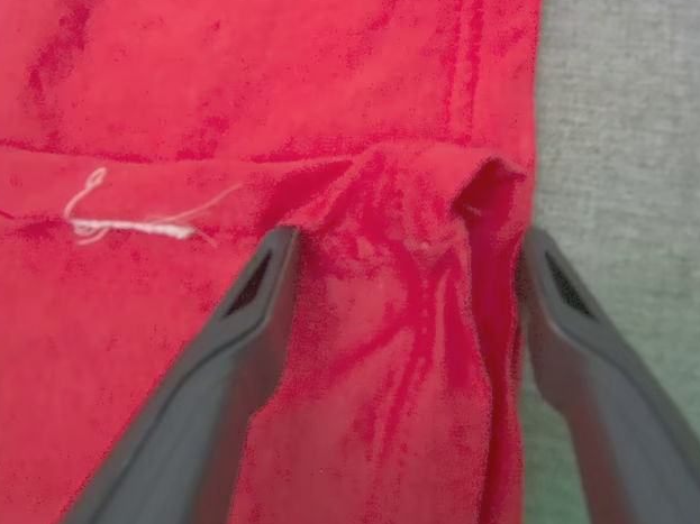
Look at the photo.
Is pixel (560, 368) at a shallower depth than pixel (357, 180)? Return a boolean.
True

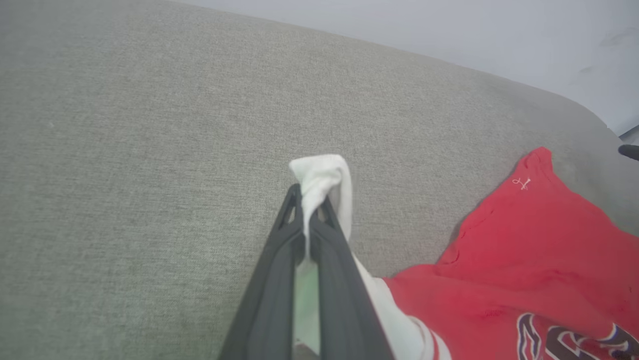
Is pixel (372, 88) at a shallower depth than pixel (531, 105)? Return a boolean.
True

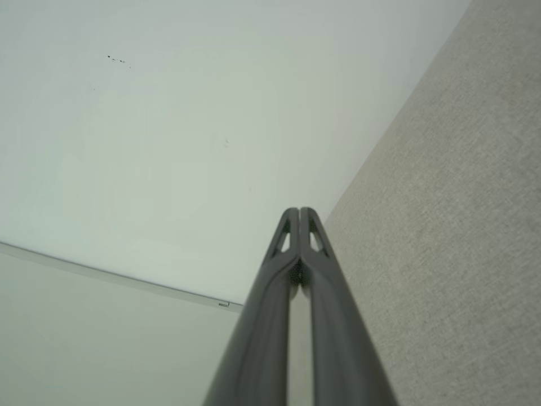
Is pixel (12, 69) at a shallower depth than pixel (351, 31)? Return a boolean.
False

